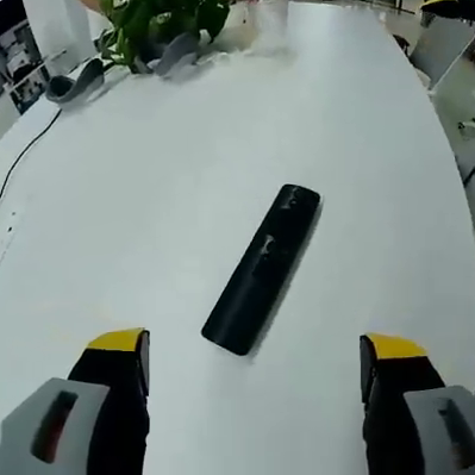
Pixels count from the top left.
Measured across, the long black remote control near (263, 267) comes to 1.5 inches.
The distance from the white table near (162, 177) to the potted green plant near (162, 5) is 16.1 inches.
